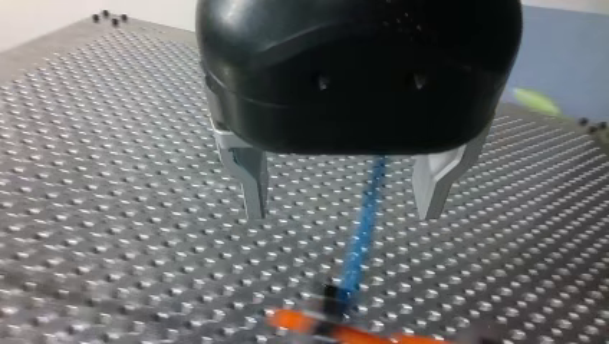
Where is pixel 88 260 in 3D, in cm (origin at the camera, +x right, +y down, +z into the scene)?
(-14.2, 5.1, 28.4)

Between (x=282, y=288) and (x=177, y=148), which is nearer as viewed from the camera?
(x=282, y=288)

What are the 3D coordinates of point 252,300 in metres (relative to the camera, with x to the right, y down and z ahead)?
(-0.036, 0.077, 0.282)

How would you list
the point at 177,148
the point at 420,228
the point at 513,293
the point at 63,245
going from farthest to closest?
the point at 177,148, the point at 420,228, the point at 513,293, the point at 63,245

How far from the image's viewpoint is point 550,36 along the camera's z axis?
2.679ft

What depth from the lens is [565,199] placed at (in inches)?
18.66

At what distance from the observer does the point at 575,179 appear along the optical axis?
518 millimetres

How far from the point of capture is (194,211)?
34.8 centimetres

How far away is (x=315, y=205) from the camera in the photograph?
0.379 meters

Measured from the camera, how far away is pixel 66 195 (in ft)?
1.088

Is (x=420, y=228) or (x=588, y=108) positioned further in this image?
(x=588, y=108)

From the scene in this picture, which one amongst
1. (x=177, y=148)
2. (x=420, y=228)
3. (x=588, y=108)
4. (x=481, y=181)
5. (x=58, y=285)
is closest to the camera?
(x=58, y=285)

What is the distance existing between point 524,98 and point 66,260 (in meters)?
0.735

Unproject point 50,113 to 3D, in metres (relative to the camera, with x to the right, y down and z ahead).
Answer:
(-0.248, -0.065, 0.423)

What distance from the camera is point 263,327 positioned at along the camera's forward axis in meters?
0.266

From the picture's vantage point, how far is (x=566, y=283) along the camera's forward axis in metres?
0.356

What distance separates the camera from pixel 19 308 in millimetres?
246

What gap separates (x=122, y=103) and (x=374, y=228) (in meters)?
0.297

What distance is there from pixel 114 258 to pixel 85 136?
0.536 feet

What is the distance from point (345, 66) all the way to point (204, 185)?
31.2cm

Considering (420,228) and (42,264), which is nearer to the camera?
(42,264)

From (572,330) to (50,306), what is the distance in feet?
1.131

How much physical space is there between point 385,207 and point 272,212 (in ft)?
0.349
